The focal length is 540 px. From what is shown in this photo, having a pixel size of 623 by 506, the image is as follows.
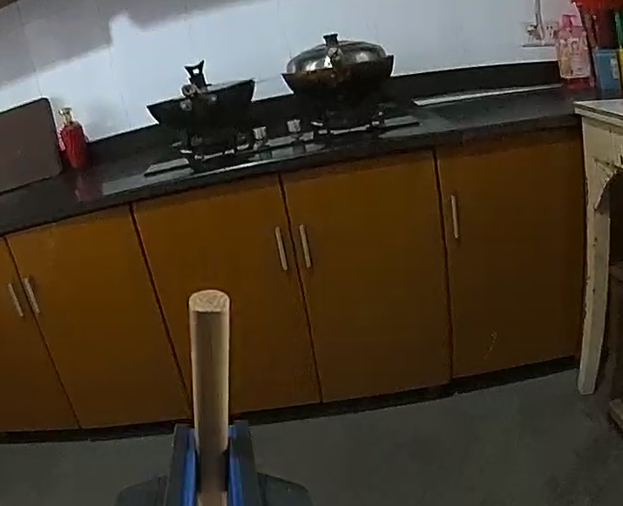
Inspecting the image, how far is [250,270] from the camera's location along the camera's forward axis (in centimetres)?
135.1

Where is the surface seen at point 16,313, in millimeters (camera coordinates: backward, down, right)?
(-1368, 162, -837)

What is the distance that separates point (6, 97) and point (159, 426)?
131.5cm

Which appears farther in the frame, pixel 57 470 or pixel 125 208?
pixel 57 470

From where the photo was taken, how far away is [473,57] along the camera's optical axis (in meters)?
1.711

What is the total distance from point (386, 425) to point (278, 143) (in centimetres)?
81.5

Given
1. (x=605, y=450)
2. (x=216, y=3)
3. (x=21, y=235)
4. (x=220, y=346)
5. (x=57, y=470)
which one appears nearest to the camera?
(x=220, y=346)

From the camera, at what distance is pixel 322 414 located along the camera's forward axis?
5.017 ft

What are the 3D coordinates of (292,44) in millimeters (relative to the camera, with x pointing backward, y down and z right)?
(-1693, -689, -43)

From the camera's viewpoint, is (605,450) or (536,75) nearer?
(605,450)

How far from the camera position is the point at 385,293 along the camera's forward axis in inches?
54.54

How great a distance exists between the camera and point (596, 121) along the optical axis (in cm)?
111.0

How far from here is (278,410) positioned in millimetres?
1543

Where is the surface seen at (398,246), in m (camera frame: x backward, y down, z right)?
(-1.341, -0.017, 0.219)

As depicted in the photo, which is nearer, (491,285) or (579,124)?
(579,124)

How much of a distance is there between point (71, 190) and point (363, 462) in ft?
3.680

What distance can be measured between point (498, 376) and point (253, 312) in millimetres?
774

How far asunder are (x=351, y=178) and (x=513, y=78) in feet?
2.870

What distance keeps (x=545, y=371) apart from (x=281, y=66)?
4.188ft

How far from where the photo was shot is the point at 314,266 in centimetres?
135.3

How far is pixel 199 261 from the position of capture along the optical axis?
133.8 cm

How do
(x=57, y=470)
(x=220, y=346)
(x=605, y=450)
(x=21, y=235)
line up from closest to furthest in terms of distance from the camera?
1. (x=220, y=346)
2. (x=605, y=450)
3. (x=21, y=235)
4. (x=57, y=470)

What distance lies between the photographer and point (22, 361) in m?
1.426
